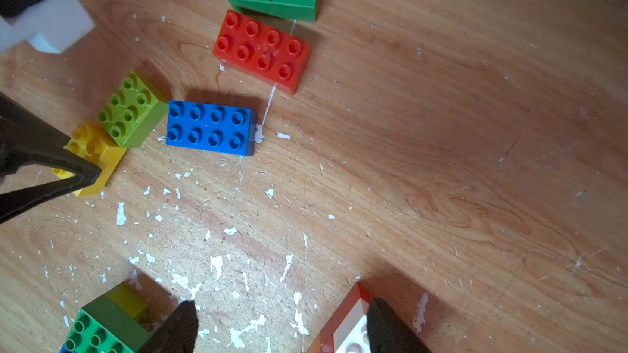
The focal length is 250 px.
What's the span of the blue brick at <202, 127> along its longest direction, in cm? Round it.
7
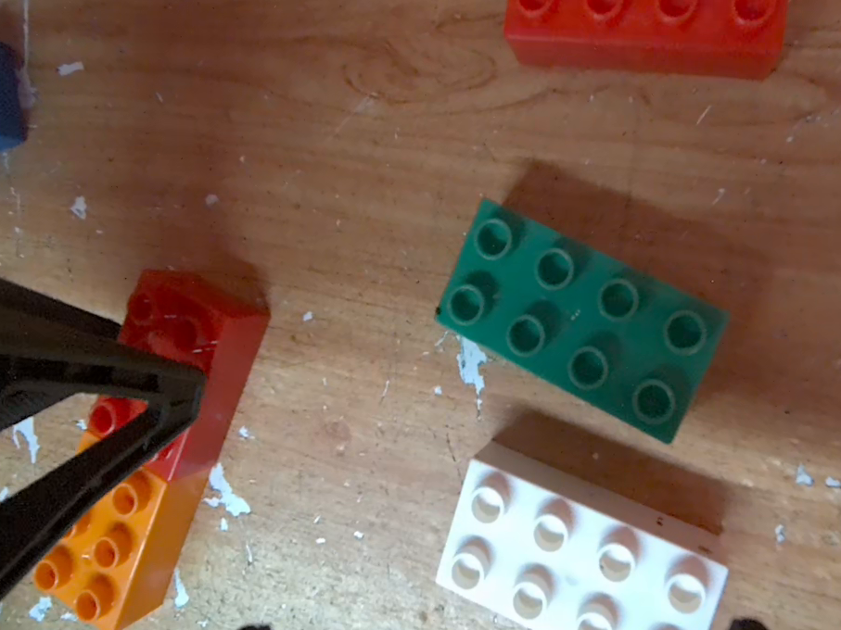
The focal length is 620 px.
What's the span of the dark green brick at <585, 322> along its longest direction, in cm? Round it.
6
